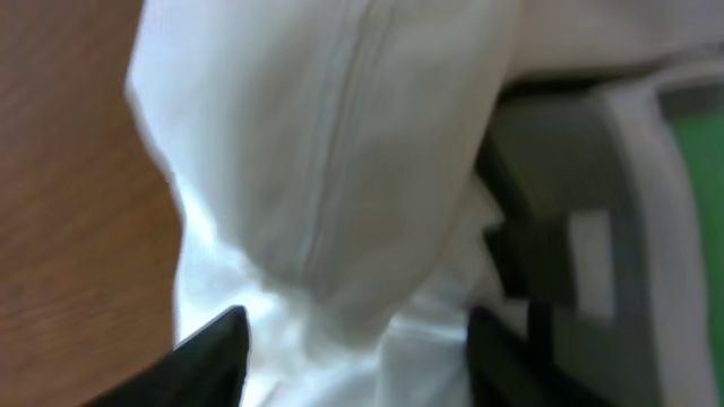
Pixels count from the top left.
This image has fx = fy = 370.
### i need the depth for the point at (48, 139)
(Unit: centimetres)
Roughly 13.4 cm from the viewpoint.

### i need the depth for the point at (656, 166)
(Unit: centimetres)
Roughly 6.1 cm from the viewpoint.

### i need the depth for the point at (217, 366)
(Unit: centimetres)
Roughly 7.6 cm from the viewpoint.

### i need the depth for the point at (332, 235)
(Unit: centimetres)
Roughly 8.7 cm from the viewpoint.

### i need the depth for the point at (548, 101)
(Unit: centimetres)
Roughly 6.9 cm from the viewpoint.

